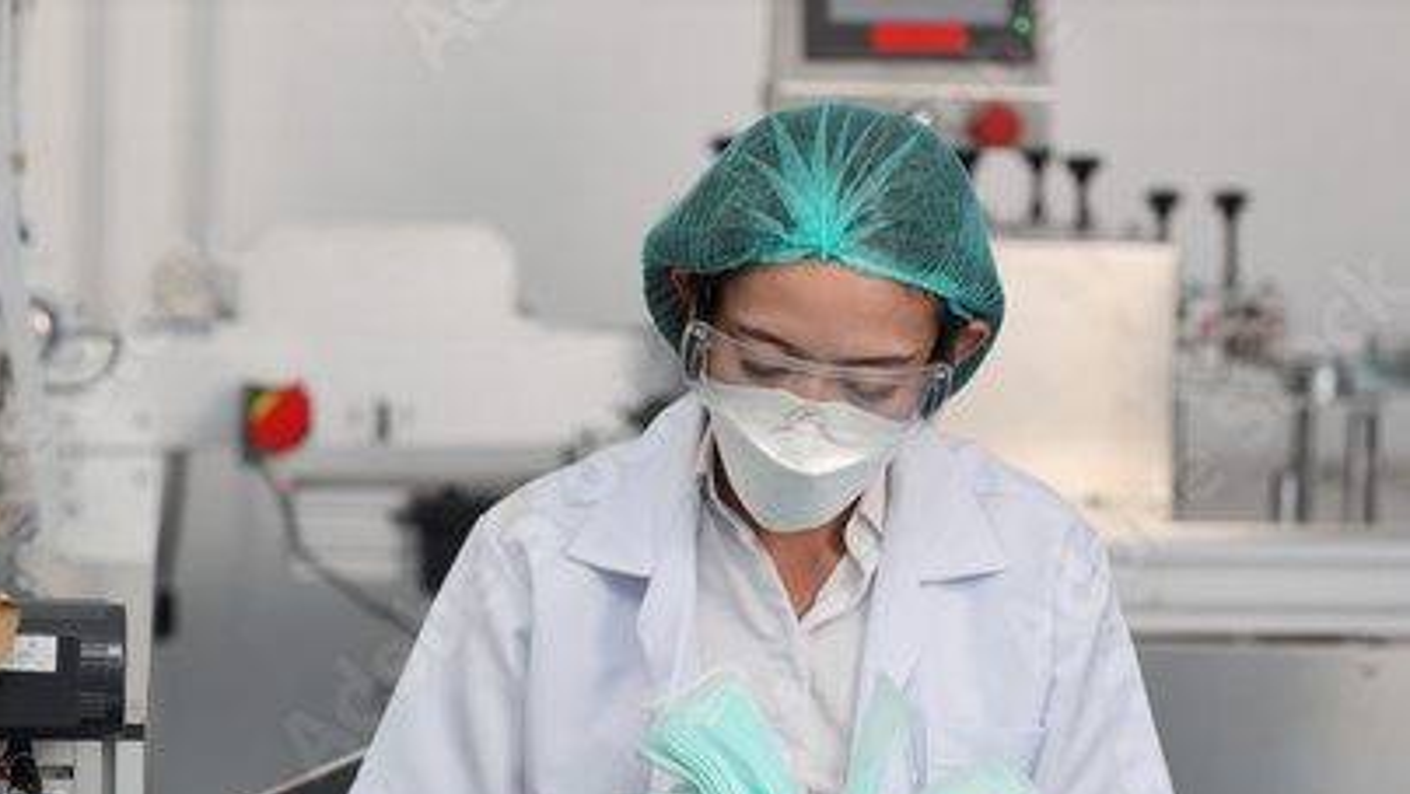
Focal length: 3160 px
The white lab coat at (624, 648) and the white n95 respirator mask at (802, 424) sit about 0.24 m from each other.
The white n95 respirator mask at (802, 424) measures 0.15 m across.
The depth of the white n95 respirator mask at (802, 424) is 2.17 m.
